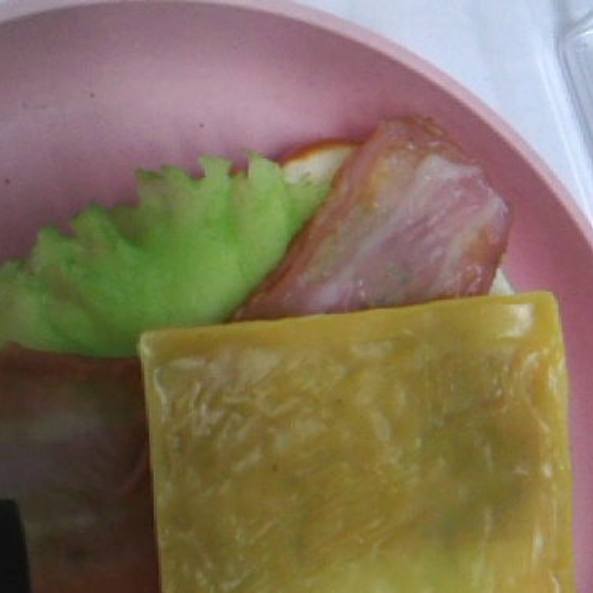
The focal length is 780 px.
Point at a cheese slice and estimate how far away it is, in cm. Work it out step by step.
Position in the image: (362, 482)
Edges: (158, 548), (570, 505)
Apparent span = √((570 - 158)² + (548 - 505)²) = 414 px
Physical span ≈ 8.4 cm
Depth = focal length × physical span / apparent span = 780 × 8.4 / 414 = 15.8 cm
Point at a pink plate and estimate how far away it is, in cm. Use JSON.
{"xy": [21, 111], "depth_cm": 15.5}
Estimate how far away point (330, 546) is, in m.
0.147
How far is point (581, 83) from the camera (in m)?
0.230
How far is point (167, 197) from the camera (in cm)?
15.2
